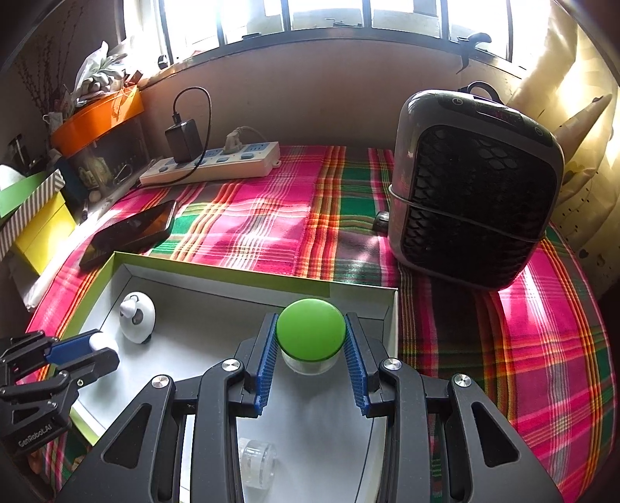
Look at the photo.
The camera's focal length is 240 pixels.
Prompt: the depth at the spot at column 420, row 274 in inches?
Response: 6.7 in

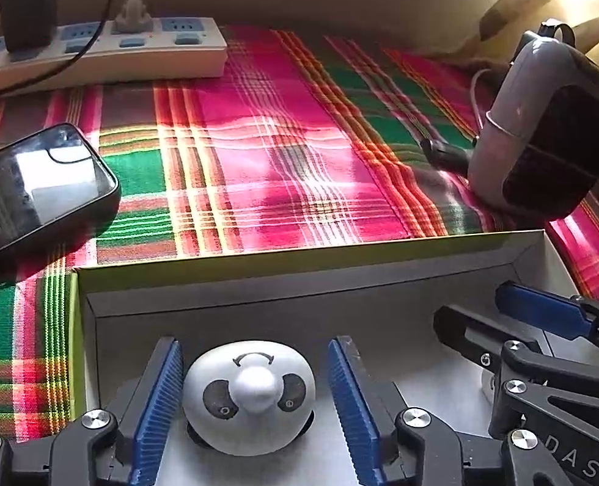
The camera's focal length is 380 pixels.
Prompt: the depth at the spot at column 96, row 392 in inches?
Response: 4.3 in

